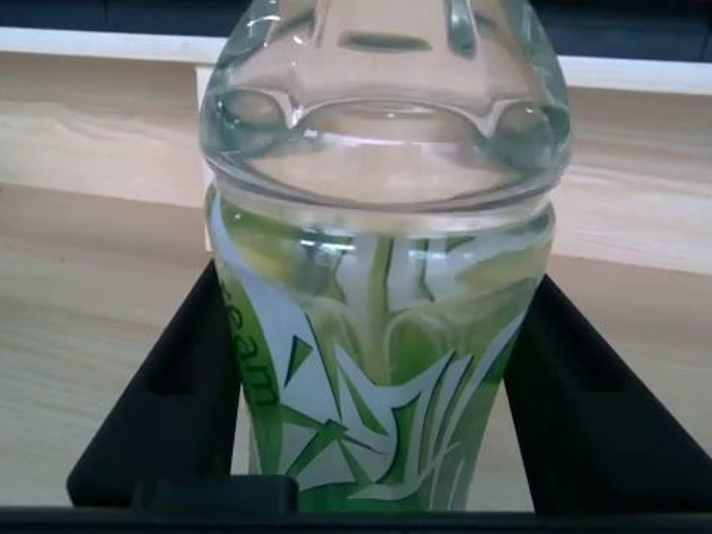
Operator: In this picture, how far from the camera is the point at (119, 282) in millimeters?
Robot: ~364 mm
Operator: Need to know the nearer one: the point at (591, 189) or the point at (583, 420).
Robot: the point at (583, 420)
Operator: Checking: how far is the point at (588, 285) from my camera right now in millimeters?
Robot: ~401 mm
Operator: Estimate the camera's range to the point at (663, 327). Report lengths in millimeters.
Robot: ~353 mm
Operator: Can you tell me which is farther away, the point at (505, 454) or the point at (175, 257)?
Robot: the point at (175, 257)
